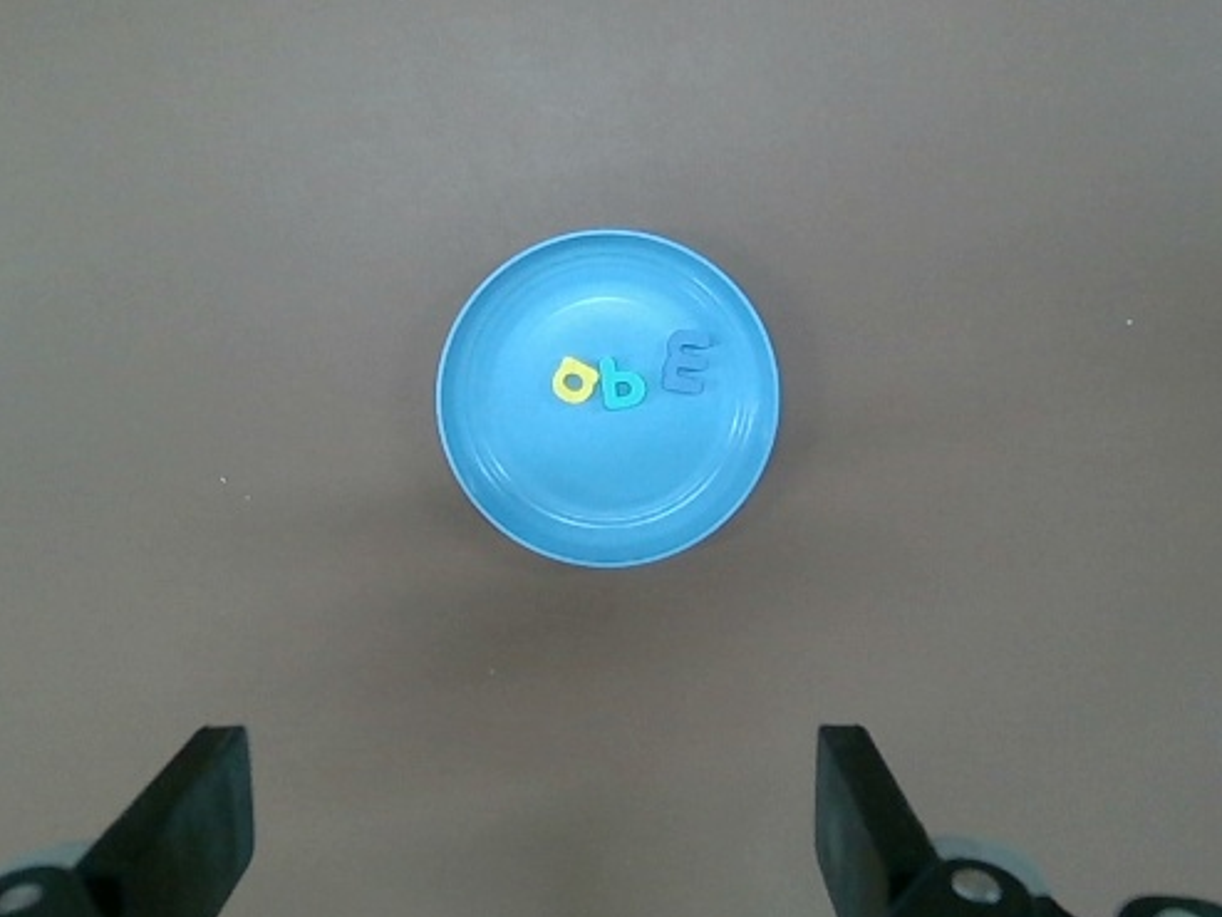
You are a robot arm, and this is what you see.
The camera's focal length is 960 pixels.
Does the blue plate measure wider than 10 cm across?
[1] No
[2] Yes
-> [2]
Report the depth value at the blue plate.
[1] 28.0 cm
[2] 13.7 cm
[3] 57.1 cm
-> [3]
